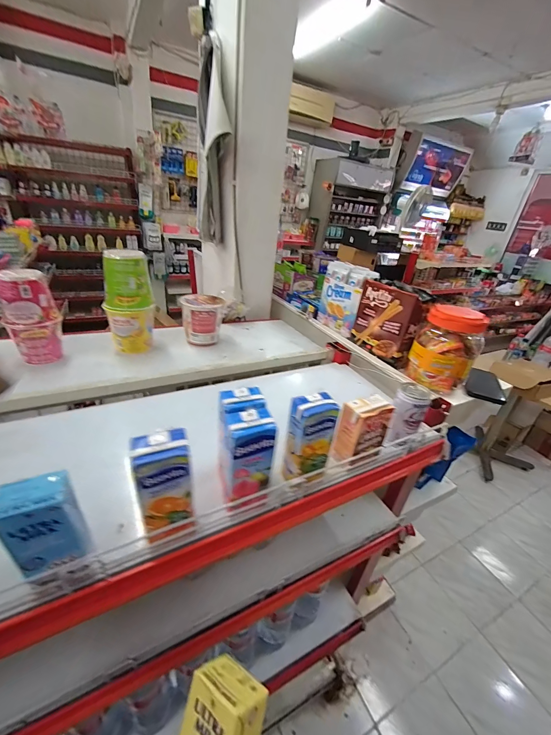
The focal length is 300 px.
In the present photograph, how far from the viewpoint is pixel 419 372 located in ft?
2.314

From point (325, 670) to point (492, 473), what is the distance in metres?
1.832

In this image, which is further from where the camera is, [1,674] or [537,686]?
[537,686]

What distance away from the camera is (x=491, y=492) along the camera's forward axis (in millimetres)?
2063

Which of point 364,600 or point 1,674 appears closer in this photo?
point 1,674

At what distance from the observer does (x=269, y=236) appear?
0.968 metres

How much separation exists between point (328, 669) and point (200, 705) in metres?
1.154

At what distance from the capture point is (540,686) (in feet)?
3.865

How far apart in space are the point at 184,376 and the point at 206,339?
0.179 metres

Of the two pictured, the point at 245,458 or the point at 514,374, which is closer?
the point at 245,458

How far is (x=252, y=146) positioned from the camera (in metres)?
0.838

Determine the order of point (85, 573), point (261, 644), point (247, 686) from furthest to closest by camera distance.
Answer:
point (261, 644), point (85, 573), point (247, 686)

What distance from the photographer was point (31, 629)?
0.928 feet

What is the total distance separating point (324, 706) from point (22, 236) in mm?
2345

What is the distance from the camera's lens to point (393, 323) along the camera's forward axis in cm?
73.6

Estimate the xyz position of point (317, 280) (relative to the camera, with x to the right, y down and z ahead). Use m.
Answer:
(0.171, -0.357, 1.227)

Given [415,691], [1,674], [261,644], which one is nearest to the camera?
[1,674]

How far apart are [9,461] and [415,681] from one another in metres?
1.550

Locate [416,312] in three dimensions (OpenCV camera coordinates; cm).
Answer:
(33.3, -13.1, 71.1)

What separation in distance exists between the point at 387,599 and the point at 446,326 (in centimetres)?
129.1

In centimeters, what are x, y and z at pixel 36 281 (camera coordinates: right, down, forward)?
(-45.3, -16.4, 57.1)

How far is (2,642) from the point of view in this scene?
0.899ft

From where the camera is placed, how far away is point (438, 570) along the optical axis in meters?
1.505
